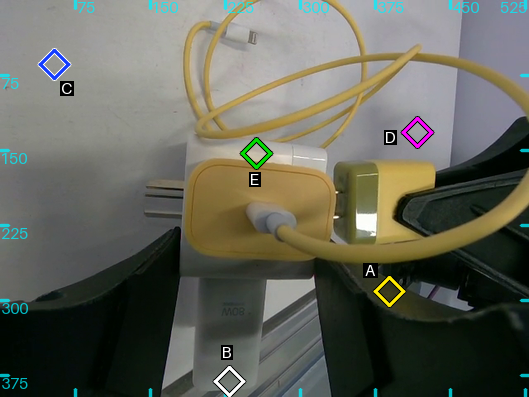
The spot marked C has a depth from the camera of 129 mm.
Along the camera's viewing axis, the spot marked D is 454 mm out.
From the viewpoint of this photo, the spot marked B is 151 mm away.
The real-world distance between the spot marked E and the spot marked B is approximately 107 mm.
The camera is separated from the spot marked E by 128 mm.
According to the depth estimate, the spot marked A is 83 mm from the camera.
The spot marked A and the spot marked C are 148 mm apart.
